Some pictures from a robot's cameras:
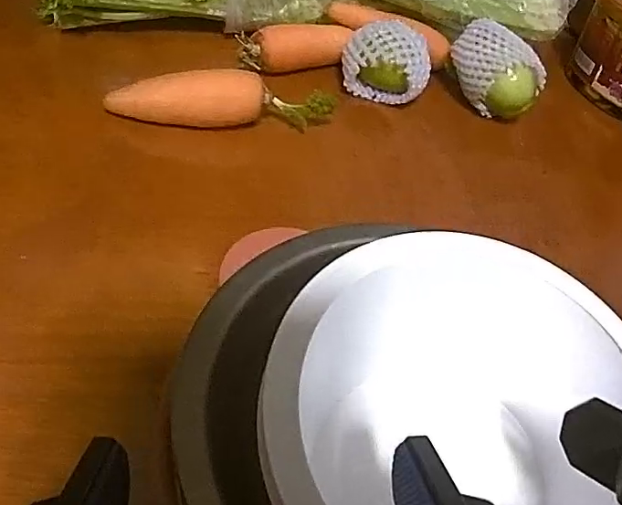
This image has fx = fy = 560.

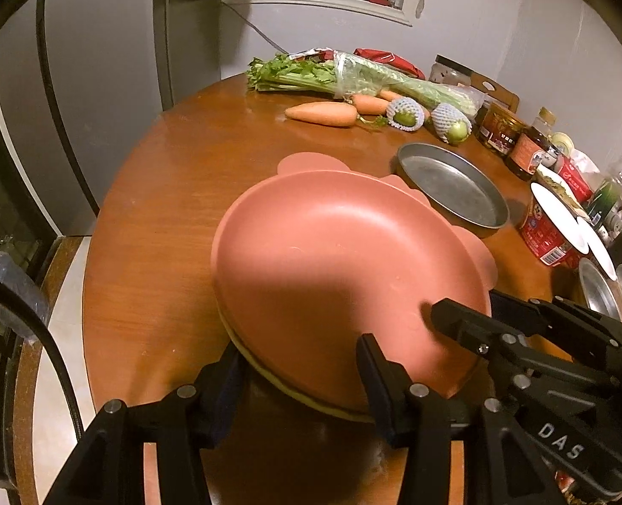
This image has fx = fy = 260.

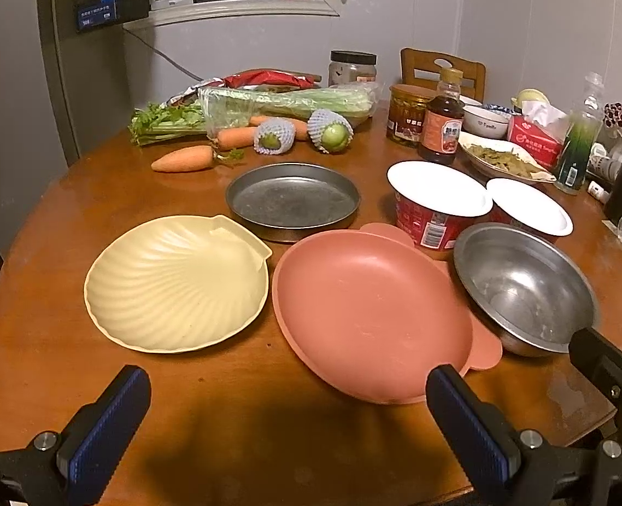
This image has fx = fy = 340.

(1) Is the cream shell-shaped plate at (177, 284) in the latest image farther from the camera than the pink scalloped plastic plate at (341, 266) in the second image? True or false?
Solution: True.
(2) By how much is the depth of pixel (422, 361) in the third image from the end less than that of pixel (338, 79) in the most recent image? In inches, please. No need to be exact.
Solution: 18 inches.
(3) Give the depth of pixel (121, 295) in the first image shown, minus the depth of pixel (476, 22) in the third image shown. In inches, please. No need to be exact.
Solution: -36 inches.
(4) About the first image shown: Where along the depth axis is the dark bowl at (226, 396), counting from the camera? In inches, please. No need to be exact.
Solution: Roughly 5 inches.
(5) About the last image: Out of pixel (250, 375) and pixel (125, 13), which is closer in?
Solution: Pixel (250, 375).
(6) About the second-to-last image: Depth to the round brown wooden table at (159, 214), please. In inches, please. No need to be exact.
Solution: Roughly 7 inches.
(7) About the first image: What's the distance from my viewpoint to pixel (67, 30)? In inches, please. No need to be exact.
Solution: Roughly 15 inches.
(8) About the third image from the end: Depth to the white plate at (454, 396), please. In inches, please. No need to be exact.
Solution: Roughly 6 inches.
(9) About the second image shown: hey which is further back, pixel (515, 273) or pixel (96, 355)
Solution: Pixel (515, 273).
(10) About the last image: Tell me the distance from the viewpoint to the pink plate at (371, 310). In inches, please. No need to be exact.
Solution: Roughly 9 inches.
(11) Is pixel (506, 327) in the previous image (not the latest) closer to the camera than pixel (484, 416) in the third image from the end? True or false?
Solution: True.
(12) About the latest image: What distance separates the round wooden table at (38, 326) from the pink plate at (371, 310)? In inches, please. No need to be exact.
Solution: Roughly 11 inches.
